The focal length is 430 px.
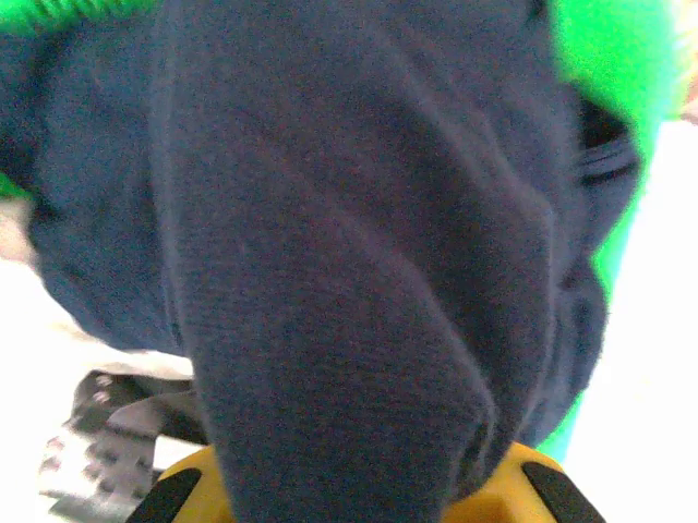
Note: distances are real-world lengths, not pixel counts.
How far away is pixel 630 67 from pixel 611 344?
0.489 feet

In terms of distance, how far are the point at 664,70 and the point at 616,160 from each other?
3.6cm

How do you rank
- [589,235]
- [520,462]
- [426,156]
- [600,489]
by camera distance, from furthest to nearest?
[600,489] > [589,235] > [426,156] > [520,462]

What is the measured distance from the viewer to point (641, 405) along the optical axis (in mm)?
227

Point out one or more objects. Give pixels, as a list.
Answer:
- dark navy t-shirt [349, 218]

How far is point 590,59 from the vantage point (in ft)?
0.49

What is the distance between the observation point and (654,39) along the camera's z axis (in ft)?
0.47

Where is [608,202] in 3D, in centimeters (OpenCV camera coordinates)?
(8.7, -2.1, 14.4)

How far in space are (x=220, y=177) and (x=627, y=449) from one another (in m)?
0.25

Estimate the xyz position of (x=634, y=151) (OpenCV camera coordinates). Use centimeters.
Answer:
(9.5, -3.7, 14.2)

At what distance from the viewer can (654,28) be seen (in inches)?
5.63

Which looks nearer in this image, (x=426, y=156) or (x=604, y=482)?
(x=426, y=156)

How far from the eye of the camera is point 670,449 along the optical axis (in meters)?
0.22

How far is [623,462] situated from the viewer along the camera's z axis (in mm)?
223

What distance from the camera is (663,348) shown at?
0.757 feet

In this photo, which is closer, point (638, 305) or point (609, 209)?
point (609, 209)

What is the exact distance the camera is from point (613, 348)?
0.23 metres

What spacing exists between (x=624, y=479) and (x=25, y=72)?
0.33 meters
